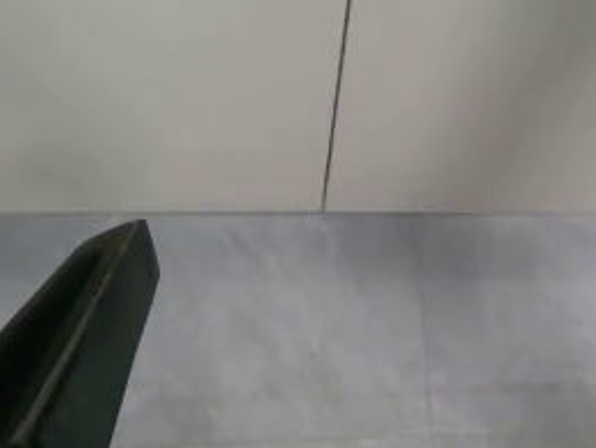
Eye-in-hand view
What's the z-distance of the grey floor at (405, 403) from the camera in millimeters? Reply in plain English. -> The grey floor at (405, 403) sits about 823 mm away.
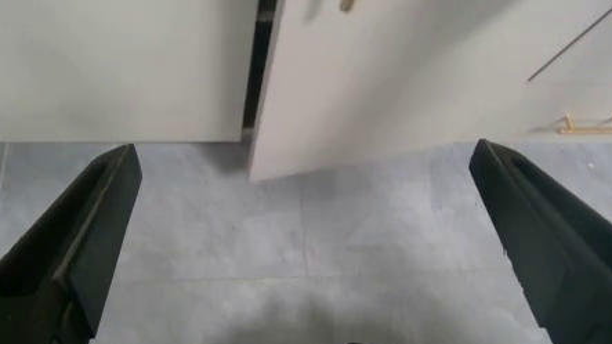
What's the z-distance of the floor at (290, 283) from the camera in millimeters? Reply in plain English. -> The floor at (290, 283) sits about 826 mm away.
